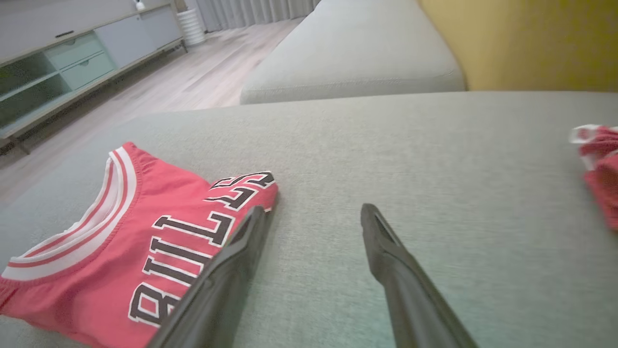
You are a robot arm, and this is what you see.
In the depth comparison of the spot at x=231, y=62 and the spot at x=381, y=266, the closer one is the spot at x=381, y=266.
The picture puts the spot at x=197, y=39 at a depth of 2.90 m.
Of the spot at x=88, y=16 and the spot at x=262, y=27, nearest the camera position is the spot at x=88, y=16.
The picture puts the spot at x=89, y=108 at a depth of 1.87 m.
